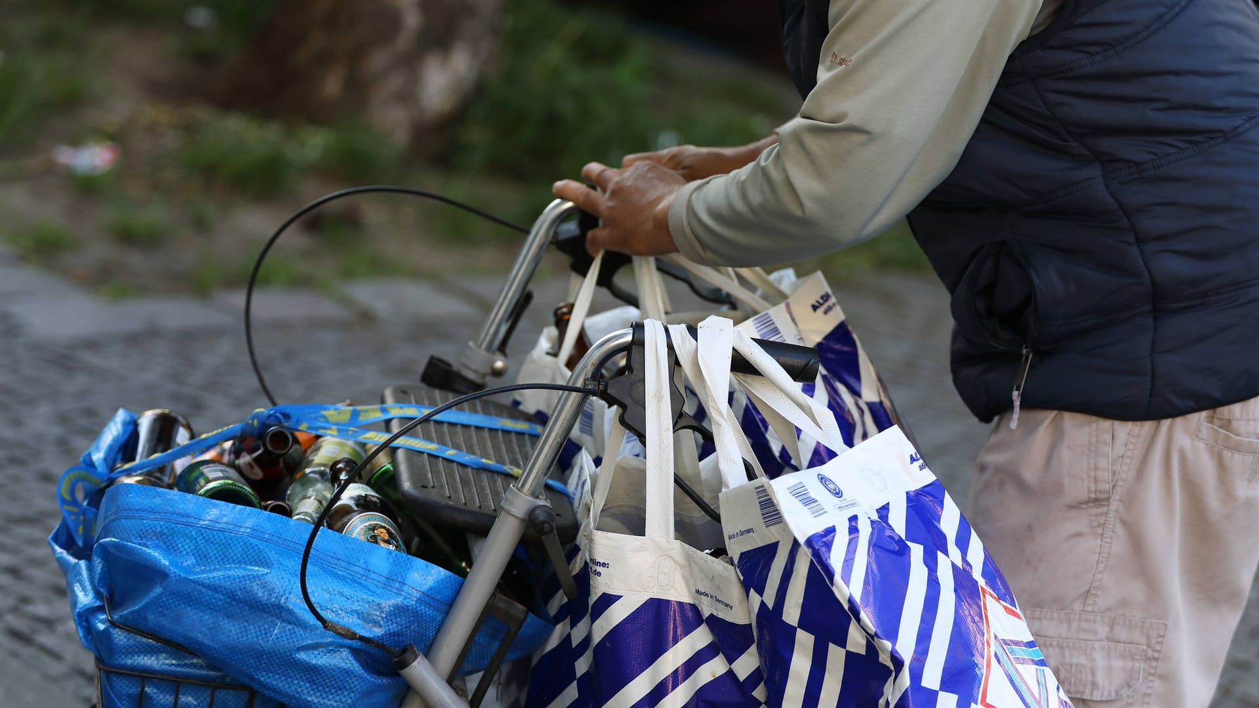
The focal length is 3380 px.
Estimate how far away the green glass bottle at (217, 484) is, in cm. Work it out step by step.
Endpoints: (175, 480), (261, 502)
Physical size ≈ 8.7 cm
Apparent size = √((261 - 175)² + (502 - 480)²) = 89 px
Depth = focal length × physical size / apparent size = 3380 × 8.7 / 89 = 330.4 cm
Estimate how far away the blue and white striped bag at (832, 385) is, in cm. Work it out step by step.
Endpoints: (793, 283), (875, 435)
Physical size ≈ 18.0 cm
Apparent size = √((875 - 793)² + (435 - 283)²) = 173 px
Depth = focal length × physical size / apparent size = 3380 × 18.0 / 173 = 351.7 cm
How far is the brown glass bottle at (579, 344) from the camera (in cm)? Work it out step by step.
Endpoints: (555, 307), (578, 362)
Physical size ≈ 6.4 cm
Apparent size = √((578 - 555)² + (362 - 307)²) = 60 px
Depth = focal length × physical size / apparent size = 3380 × 6.4 / 60 = 360.5 cm
